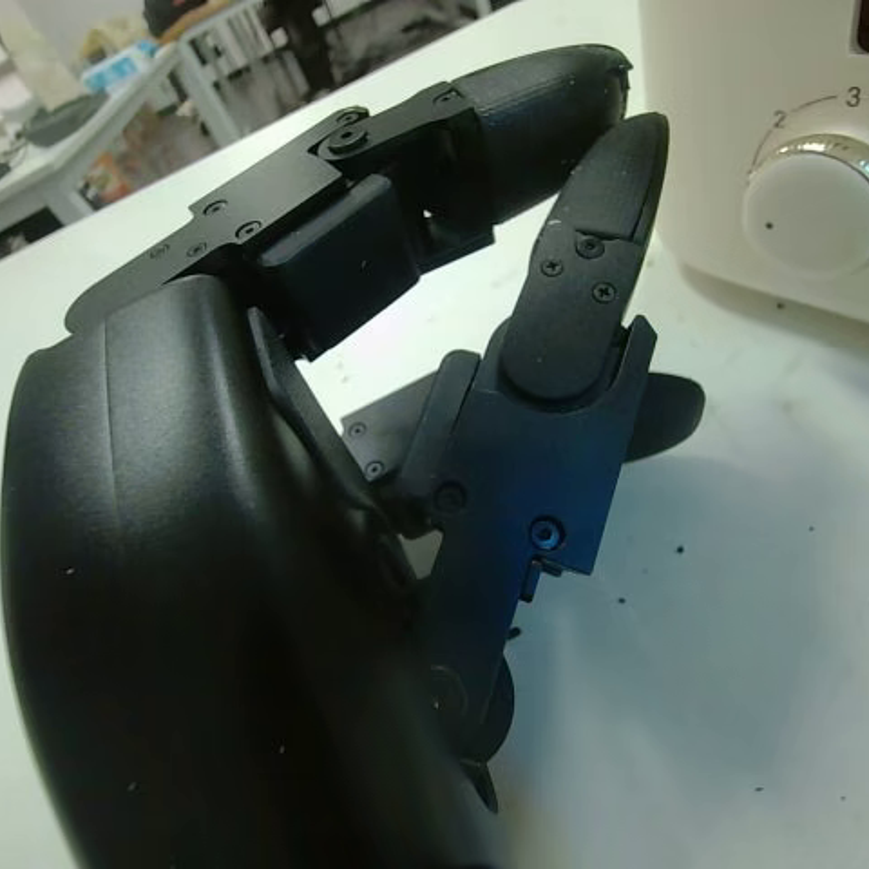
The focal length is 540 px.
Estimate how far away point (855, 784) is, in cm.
8.2
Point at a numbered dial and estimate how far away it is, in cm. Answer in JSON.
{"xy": [851, 190], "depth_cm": 9.6}
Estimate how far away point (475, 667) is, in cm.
6.9
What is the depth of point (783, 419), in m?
0.13
